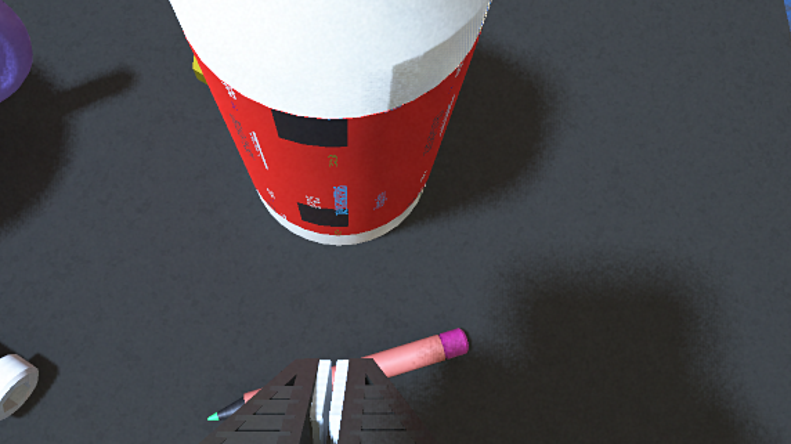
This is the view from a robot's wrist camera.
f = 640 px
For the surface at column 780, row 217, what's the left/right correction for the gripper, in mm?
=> right: 153 millimetres
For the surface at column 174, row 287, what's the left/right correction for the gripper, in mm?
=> left: 64 millimetres
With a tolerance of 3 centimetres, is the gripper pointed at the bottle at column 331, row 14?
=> no
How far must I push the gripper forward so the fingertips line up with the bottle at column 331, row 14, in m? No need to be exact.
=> ~0.01 metres
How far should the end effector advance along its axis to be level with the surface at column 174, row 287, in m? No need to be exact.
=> ~0.10 metres
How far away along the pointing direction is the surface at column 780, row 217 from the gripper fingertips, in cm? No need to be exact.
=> ~13 centimetres
